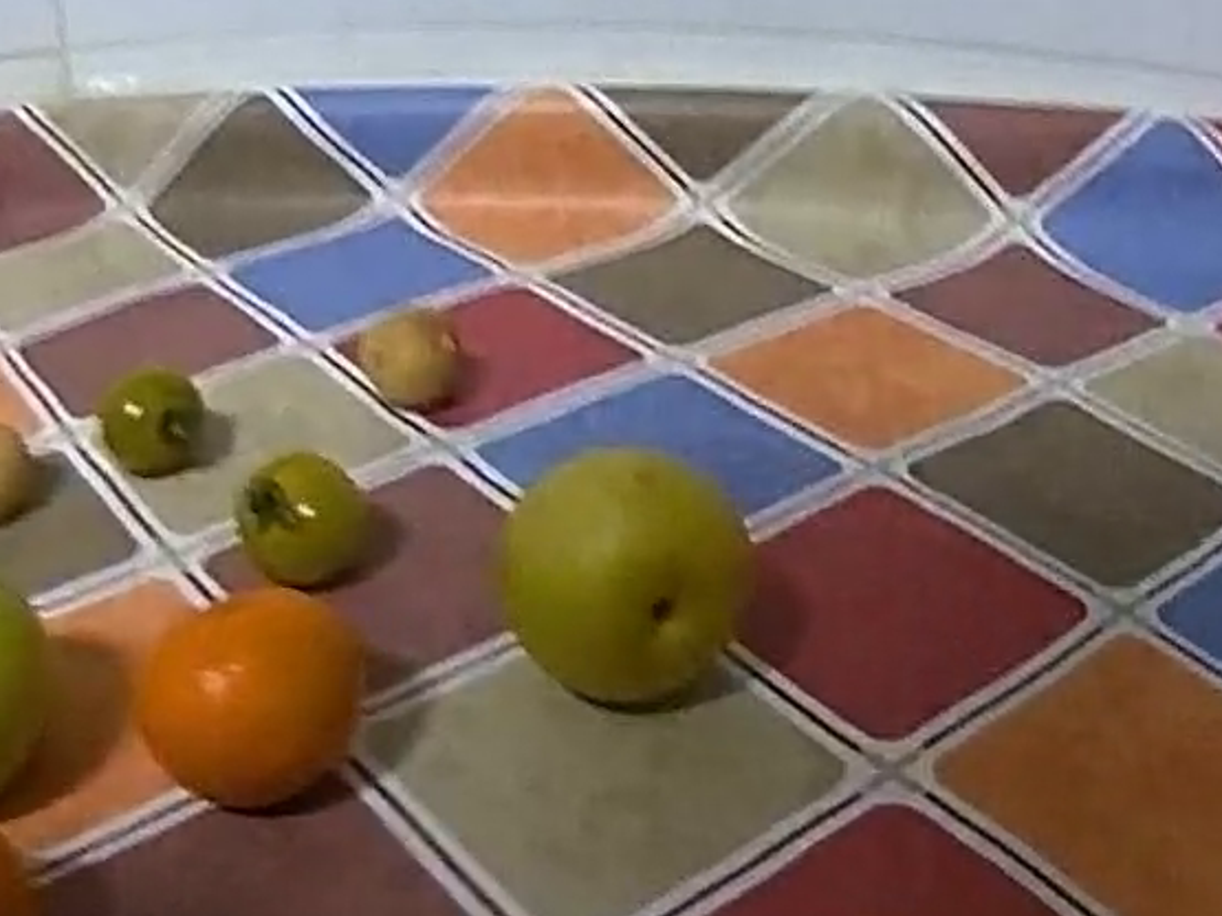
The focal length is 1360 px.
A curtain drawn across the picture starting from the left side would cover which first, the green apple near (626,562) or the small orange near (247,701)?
the small orange
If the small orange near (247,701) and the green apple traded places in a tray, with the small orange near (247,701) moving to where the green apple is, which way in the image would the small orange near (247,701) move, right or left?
right
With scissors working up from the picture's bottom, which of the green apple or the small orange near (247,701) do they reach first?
the small orange
